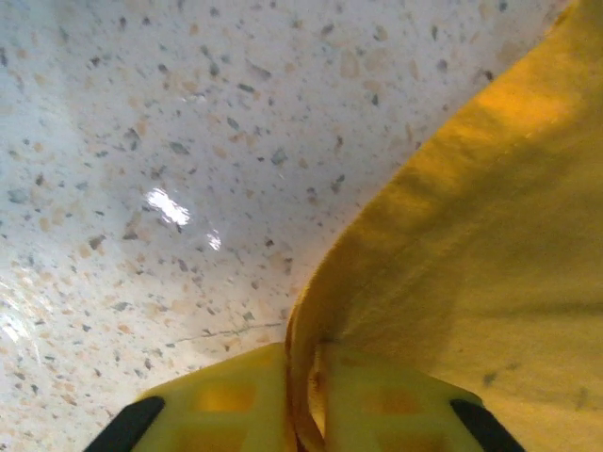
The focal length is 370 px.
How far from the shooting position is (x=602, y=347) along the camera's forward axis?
0.287ft

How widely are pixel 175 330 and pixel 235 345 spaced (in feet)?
0.05

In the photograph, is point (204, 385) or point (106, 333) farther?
point (106, 333)

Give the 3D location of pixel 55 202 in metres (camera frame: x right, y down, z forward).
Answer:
(-0.057, -0.005, 0.084)

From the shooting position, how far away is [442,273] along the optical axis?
0.270ft

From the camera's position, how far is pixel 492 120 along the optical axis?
0.231 feet

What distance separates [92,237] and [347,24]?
7.3cm

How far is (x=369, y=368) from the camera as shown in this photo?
74 millimetres

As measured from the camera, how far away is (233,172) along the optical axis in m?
0.08

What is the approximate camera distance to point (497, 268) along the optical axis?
0.08 m

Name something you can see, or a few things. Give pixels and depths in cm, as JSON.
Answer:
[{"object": "cloth", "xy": [471, 235], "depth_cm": 7.9}]

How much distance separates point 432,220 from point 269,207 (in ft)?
0.12

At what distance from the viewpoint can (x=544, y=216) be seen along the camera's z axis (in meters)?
0.08

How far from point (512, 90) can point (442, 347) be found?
0.194 ft

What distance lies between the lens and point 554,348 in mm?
88

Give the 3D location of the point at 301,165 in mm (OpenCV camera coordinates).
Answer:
(0, -13, 77)

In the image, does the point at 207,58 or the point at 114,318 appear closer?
the point at 207,58
